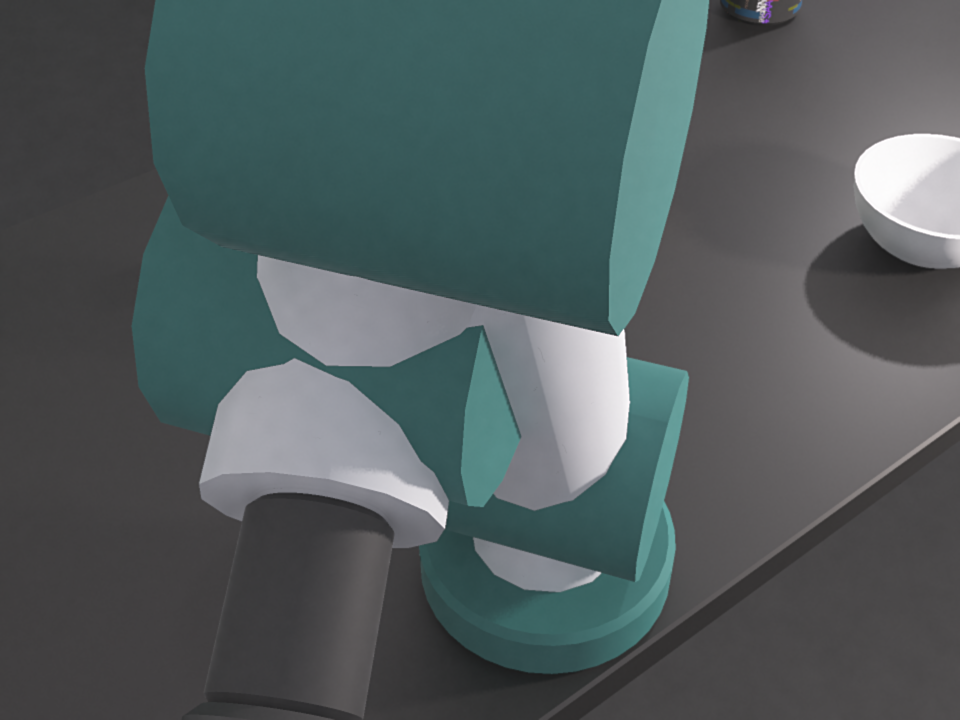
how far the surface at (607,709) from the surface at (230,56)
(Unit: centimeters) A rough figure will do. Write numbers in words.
one hundred twenty-two centimetres

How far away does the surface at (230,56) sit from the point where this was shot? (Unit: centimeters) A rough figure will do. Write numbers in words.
twenty-six centimetres

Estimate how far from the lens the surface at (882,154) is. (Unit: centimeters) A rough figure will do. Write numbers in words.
eighty-four centimetres

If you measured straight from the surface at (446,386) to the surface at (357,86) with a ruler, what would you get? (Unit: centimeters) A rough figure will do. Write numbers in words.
eleven centimetres

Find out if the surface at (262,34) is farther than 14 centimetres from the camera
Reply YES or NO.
YES

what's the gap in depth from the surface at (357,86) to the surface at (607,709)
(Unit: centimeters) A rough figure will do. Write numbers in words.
one hundred eleven centimetres

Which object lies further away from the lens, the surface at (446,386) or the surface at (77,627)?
the surface at (77,627)

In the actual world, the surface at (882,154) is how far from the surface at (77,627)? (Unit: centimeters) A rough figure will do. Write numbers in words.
sixty-three centimetres

